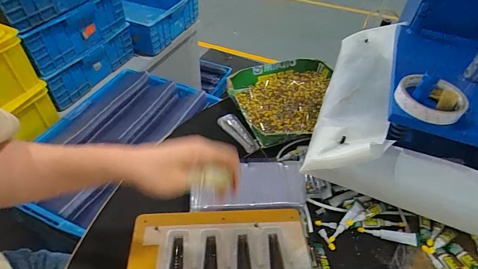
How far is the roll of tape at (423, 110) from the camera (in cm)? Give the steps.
Edges: (397, 85), (465, 112)
Real span ~ 10.5 cm
Span in the image = sqrt((465 - 397)**2 + (112 - 85)**2) = 73 px
Focal length ~ 290 px
Depth = focal length * real span / span in the image = 290 * 10.5 / 73 = 41.7 cm
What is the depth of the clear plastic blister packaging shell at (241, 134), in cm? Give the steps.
Edges: (223, 115), (256, 151)
Real span ~ 9.4 cm
Span in the image = sqrt((256 - 223)**2 + (151 - 115)**2) = 49 px
Depth = focal length * real span / span in the image = 290 * 9.4 / 49 = 55.6 cm
